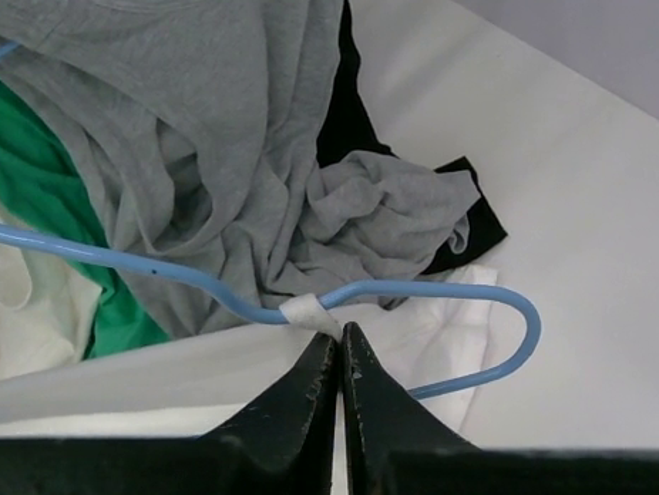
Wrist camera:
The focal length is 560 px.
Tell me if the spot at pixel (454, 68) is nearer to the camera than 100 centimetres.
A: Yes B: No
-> A: Yes
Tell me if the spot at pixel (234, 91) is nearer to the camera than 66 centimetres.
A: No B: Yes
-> B: Yes
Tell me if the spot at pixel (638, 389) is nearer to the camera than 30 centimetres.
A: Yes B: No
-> B: No
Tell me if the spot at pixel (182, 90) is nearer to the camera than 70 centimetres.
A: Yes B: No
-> A: Yes
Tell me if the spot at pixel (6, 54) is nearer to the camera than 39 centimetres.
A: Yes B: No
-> A: Yes
